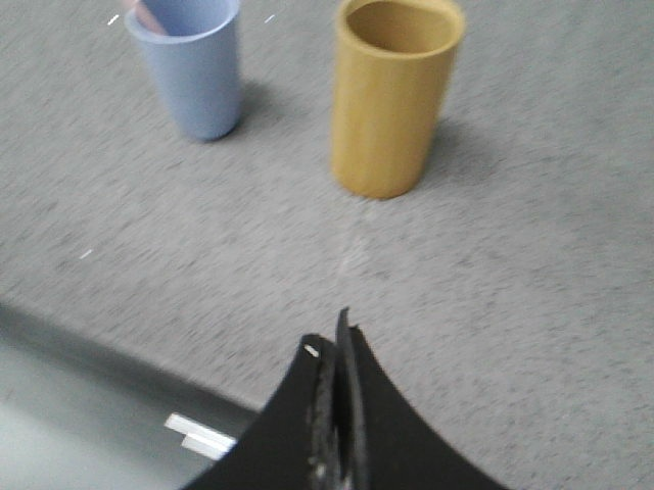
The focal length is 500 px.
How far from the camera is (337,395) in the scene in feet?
0.32

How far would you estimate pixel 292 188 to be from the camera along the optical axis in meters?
0.41

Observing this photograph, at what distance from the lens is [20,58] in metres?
0.52

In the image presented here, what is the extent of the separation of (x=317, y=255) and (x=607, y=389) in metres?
0.21

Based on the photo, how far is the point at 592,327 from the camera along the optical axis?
1.118ft

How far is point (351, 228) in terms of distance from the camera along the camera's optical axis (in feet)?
1.28

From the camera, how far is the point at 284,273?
1.198ft

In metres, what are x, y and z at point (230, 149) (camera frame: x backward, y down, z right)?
(-0.439, -0.073, -0.081)

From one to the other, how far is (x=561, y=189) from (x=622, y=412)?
0.593 ft

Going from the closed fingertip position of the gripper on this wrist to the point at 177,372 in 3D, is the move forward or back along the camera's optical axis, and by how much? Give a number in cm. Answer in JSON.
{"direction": "forward", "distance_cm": 20.6}

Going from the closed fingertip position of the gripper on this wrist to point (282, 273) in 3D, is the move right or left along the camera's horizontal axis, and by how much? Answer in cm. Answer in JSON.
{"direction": "left", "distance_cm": 3.3}

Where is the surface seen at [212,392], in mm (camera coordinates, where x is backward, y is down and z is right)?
(-317, 100, -70)

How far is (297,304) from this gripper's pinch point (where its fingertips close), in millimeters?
235

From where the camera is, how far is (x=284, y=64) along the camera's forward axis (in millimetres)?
510

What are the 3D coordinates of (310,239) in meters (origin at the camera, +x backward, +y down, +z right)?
(-0.383, 0.005, -0.010)

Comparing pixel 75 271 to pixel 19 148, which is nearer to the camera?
pixel 75 271

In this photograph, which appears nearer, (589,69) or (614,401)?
(614,401)

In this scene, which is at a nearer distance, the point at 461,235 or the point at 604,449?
the point at 604,449

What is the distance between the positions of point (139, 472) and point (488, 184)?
1.068 ft

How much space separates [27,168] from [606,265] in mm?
465

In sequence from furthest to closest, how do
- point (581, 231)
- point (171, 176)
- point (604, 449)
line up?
point (171, 176) > point (581, 231) > point (604, 449)

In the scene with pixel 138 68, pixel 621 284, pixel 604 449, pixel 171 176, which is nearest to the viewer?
pixel 604 449

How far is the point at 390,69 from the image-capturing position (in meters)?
0.30

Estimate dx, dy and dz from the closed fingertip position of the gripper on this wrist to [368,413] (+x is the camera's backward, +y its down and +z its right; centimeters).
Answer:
(3.8, -0.4, 0.4)

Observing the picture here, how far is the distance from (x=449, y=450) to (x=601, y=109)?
1.611 feet

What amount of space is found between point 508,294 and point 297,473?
321 mm

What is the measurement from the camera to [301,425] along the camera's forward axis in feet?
0.25
